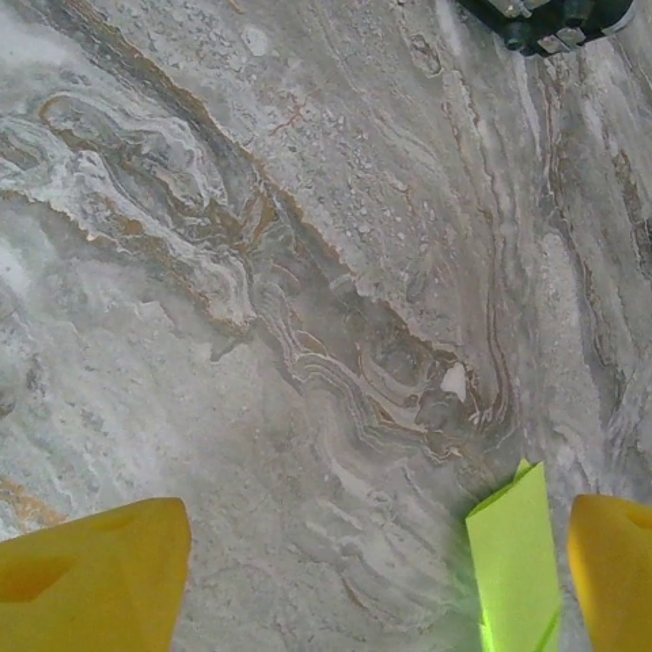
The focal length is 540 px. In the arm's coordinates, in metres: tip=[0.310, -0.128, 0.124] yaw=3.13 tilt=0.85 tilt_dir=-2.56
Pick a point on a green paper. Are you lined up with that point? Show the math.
Green paper: pixel (508, 526)
Where the gripper would land if lowered vertically: (145, 431)
Offset right in the picture ~ 0.200 m
Offset up in the picture ~ -0.083 m
Picture right, in the arm's axes = (cos(yaw), sin(yaw)) = (cos(3.13), sin(3.13)) = (-1.000, 0.012)
Picture up, in the arm's axes = (-sin(yaw), cos(yaw)) = (-0.012, -1.000)
Move = offset right * picture right + offset up * picture up = 0.200 * (-1.000, 0.012) + (-0.083) * (-0.012, -1.000) = (-0.199, 0.085) m
Goal = tip + move = (0.310, -0.128) + (-0.199, 0.085) = (0.111, -0.043) m
Distance to move = sqrt((-0.199)**2 + 0.085**2) = 0.216 m
Lined up (within 0.02 m)? 0.216 >= 0.02, so no
